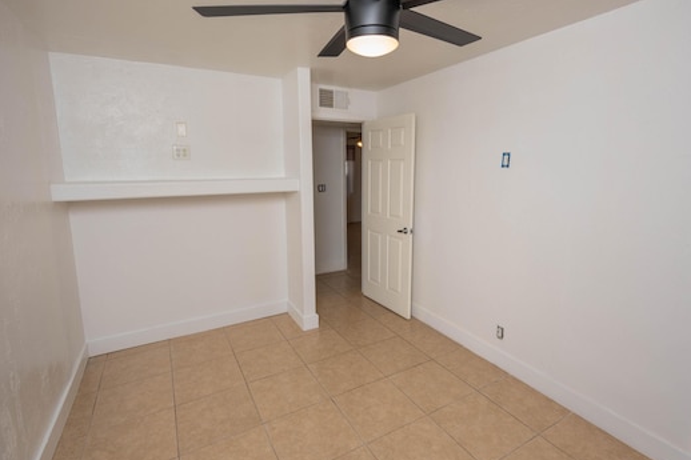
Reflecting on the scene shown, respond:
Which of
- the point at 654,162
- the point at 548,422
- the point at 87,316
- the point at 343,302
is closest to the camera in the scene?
the point at 654,162

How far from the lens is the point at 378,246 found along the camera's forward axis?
3.83 meters

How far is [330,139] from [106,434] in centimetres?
380

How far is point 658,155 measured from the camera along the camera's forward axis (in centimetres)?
166

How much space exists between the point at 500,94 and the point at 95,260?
3397 millimetres

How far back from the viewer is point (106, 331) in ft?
9.85

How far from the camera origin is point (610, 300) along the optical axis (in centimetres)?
193

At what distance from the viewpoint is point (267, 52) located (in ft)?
8.28

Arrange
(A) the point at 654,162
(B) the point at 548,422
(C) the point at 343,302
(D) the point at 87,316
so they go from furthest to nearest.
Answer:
(C) the point at 343,302, (D) the point at 87,316, (B) the point at 548,422, (A) the point at 654,162

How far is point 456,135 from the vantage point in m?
2.85

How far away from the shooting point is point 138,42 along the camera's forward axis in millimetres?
2335

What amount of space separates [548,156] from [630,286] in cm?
89

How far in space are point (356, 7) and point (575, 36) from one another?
1.59m

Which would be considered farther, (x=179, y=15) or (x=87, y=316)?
(x=87, y=316)

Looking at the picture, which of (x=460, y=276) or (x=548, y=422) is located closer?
(x=548, y=422)

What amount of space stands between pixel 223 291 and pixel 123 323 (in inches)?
32.2

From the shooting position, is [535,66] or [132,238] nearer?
[535,66]

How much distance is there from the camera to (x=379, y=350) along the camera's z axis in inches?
117

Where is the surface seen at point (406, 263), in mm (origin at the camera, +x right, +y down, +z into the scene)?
(612, 326, 3425)

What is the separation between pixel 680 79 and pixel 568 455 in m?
2.01

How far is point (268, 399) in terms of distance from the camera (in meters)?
2.40

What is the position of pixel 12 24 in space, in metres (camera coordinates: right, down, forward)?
(-1.77, -1.10, 1.90)

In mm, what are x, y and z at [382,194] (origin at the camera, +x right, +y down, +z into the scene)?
(400, -389, 3659)
